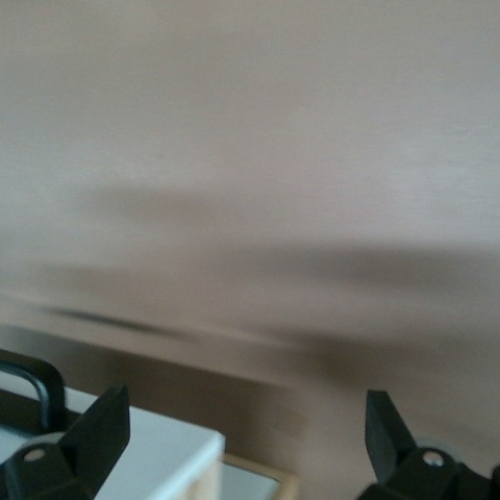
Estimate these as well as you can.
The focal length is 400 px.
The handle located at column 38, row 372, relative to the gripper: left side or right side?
left
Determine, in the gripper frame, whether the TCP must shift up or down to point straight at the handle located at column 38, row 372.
down
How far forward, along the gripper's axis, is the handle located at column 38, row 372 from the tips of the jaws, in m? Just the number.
0.082
